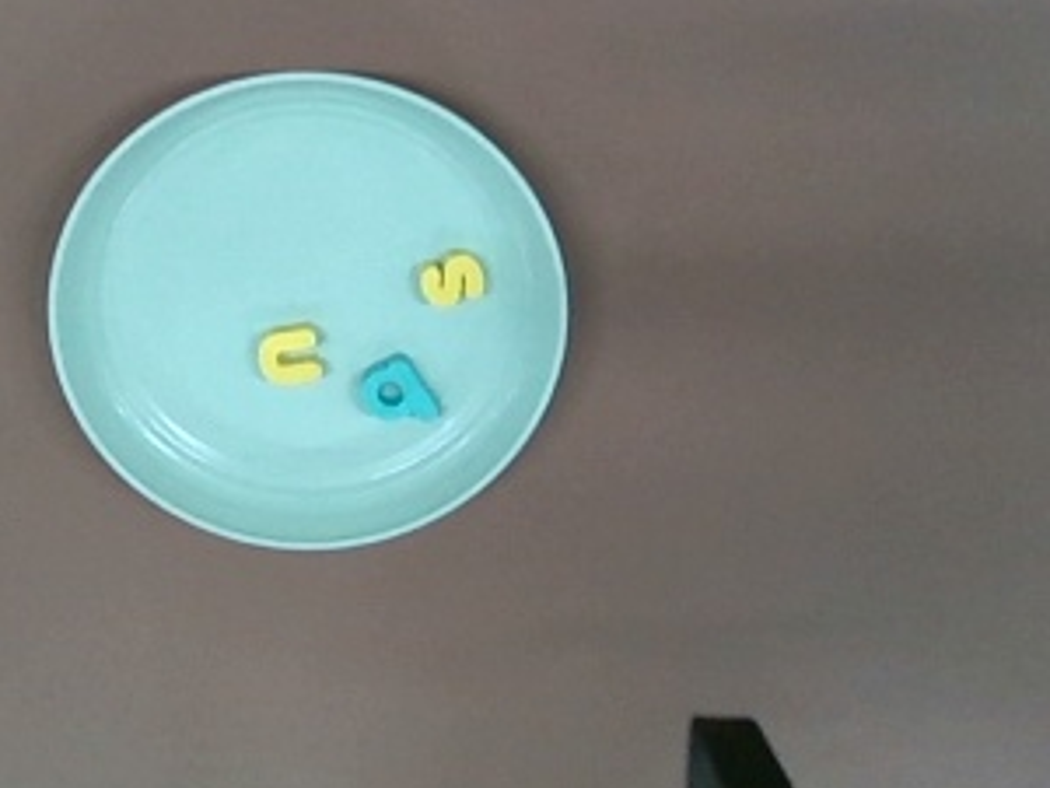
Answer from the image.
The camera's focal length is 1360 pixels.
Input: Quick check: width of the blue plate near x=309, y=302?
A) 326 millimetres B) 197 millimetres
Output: B) 197 millimetres
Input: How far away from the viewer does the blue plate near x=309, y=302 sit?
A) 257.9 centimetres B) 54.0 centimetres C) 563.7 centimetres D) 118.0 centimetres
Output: B) 54.0 centimetres
